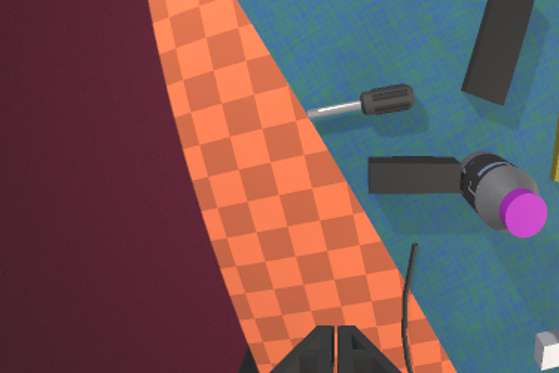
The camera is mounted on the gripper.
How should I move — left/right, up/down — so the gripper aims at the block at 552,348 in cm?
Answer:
Right by 22.5 cm; down by 17.7 cm.
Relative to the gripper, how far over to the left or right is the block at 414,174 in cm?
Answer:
Right by 6.1 cm.
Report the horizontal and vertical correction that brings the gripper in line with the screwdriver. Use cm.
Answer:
Right by 2.8 cm; up by 5.8 cm.
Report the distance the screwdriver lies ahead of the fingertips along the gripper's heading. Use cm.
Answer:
22.3 cm.
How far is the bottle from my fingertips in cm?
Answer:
18.7 cm.
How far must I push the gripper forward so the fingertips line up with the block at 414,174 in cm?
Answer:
21.1 cm.
